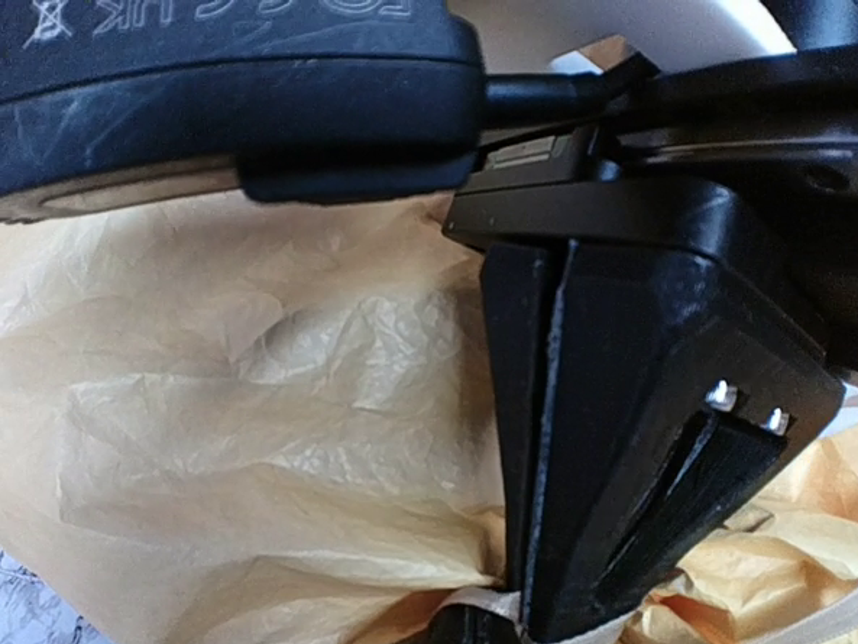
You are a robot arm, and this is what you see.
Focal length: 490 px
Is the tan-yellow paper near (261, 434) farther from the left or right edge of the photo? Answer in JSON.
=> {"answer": "right"}
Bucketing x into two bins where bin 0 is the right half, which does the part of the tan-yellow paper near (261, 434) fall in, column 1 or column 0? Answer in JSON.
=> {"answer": "column 1"}
